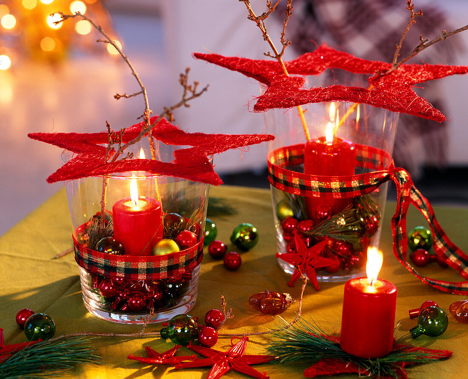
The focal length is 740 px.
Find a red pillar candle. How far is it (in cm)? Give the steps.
Pixel: (368, 315)
Edges: (365, 357), (373, 248)
Size in the image = √((373 − 365)² + (357 − 248)²) = 109 px
Physical size ≈ 9.3 cm
Depth = focal length × physical size ÷ size in the image = 740 × 9.3 ÷ 109 = 63.1 cm
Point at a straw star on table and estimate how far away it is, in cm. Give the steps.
Pixel: (227, 360)
Edges: (177, 363), (276, 358)
Size in the image = √((276 − 177)² + (363 − 358)²) = 99 px
Physical size ≈ 8.7 cm
Depth = focal length × physical size ÷ size in the image = 740 × 8.7 ÷ 99 = 65.0 cm
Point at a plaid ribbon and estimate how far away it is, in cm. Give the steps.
Pixel: (138, 263)
Edges: (76, 262), (199, 263)
Size in the image = √((199 − 76)² + (263 − 262)²) = 123 px
Physical size ≈ 11.4 cm
Depth = focal length × physical size ÷ size in the image = 740 × 11.4 ÷ 123 = 68.6 cm
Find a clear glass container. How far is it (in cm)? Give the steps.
Pixel: (335, 165)
Edges: (325, 280), (336, 74)
Size in the image = √((336 − 325)² + (280 − 74)²) = 206 px
Physical size ≈ 22.0 cm
Depth = focal length × physical size ÷ size in the image = 740 × 22.0 ÷ 206 = 79.0 cm
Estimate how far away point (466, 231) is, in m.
0.906
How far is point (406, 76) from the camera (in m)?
0.798
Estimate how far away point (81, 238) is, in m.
0.713
